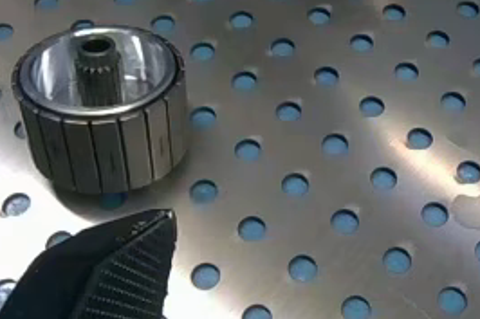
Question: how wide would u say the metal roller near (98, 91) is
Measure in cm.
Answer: 3.8 cm.

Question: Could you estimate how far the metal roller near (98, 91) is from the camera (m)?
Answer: 0.171 m.

